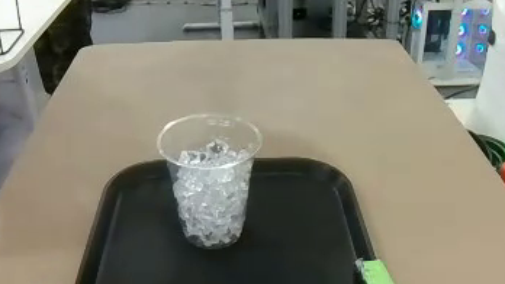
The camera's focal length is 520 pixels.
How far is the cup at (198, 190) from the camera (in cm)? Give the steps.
Actual span ≈ 12.0 cm
Opposite edges: (188, 240), (215, 115)
Apparent span = √((215 − 188)² + (240 − 115)²) = 128 px
Distance = focal length × actual span ÷ apparent span = 520 × 12.0 ÷ 128 = 48.8 cm
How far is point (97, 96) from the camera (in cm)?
76.5
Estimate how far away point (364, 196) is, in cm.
55.4
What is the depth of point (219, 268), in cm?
46.7
